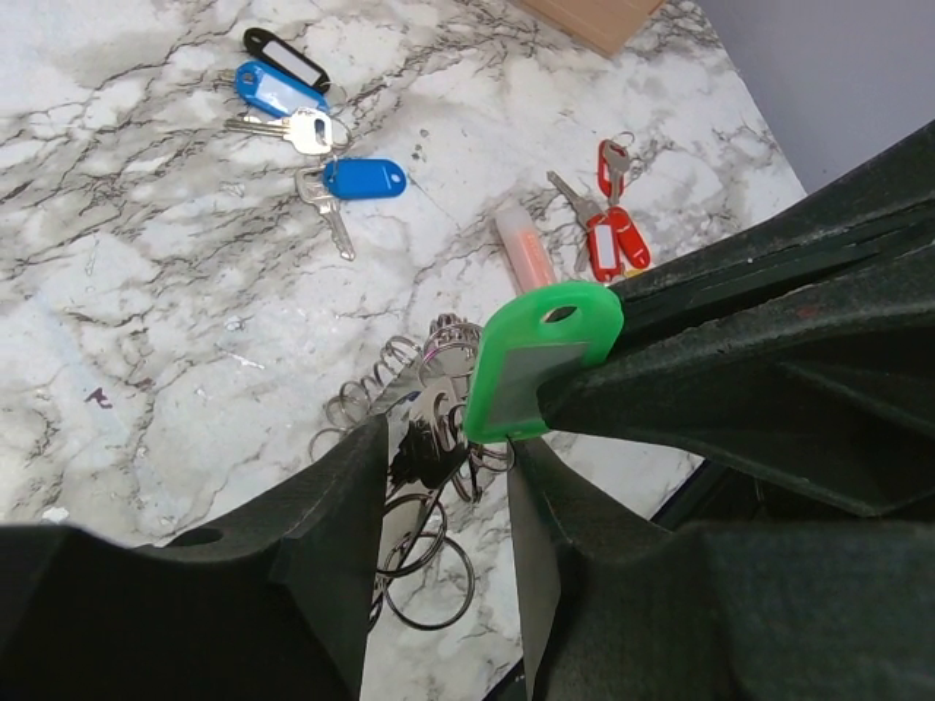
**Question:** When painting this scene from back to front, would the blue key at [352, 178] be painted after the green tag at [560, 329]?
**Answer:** no

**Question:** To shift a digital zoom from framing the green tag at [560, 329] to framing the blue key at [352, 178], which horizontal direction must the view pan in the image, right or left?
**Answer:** left

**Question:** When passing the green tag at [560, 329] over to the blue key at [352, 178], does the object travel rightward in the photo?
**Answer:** no

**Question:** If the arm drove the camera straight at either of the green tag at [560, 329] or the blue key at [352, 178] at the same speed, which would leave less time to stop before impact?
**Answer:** the green tag

